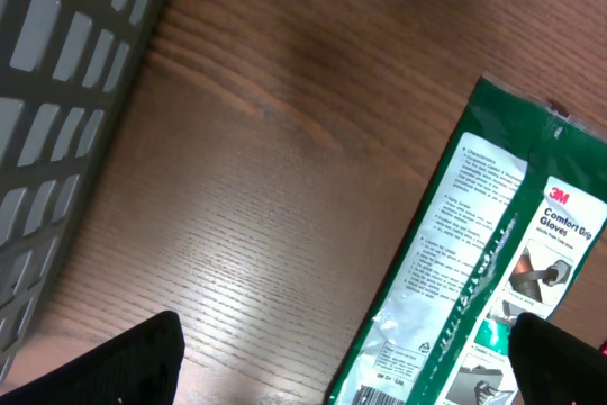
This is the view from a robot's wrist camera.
Suppose the photo fades out column by column, beginning on the right. Is the green glove pack gone before the middle of the picture?
A) no
B) yes
-> B
If the left and right halves of the photo were swapped, would the green glove pack end up in the left half?
A) no
B) yes
-> B
Rotating the image by a full turn, which half holds the gray basket at (62, 45), left or right?
A) left
B) right
-> A
